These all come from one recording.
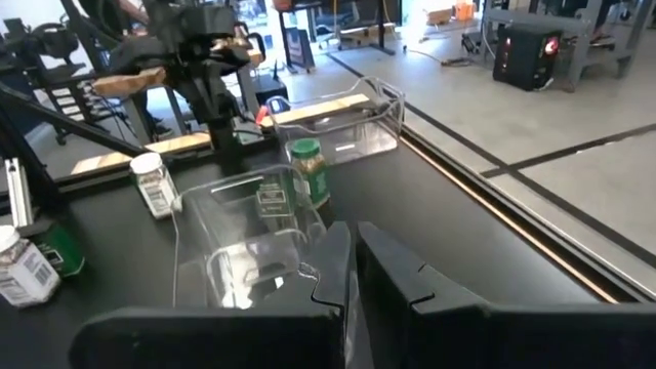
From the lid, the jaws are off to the right as seen in the photo.
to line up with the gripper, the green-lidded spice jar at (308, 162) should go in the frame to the right.
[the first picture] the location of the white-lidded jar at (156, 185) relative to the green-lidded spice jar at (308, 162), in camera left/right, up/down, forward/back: 200 mm left, 28 mm down and 13 mm forward
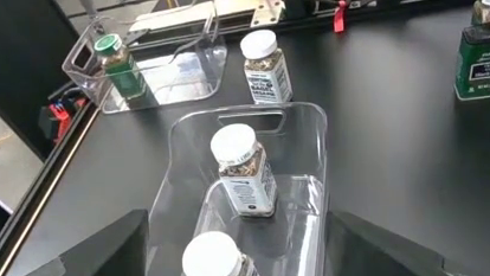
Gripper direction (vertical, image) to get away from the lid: up.
